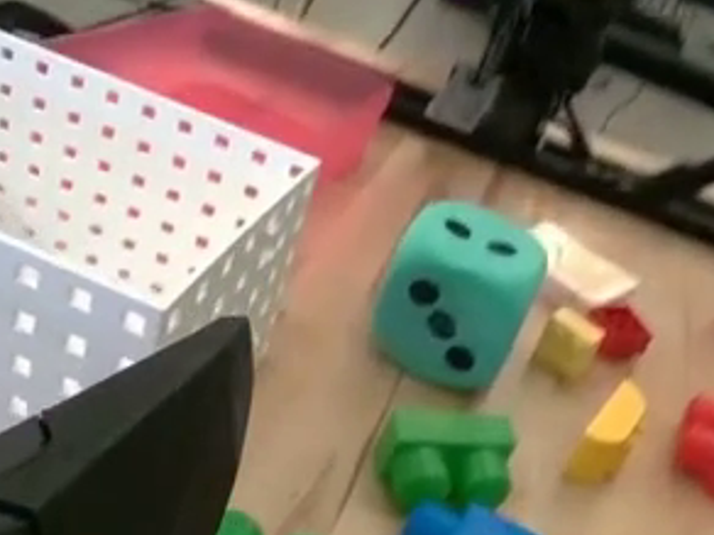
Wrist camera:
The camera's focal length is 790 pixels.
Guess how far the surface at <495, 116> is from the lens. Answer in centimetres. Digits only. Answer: 74
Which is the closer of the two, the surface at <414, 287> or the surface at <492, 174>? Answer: surface at <414, 287>
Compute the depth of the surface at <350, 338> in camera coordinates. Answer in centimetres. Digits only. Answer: 48
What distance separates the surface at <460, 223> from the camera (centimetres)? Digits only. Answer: 46
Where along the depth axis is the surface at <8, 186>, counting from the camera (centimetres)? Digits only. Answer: 44
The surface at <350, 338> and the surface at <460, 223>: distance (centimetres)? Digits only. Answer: 9
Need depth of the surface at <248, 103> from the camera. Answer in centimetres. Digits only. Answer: 70
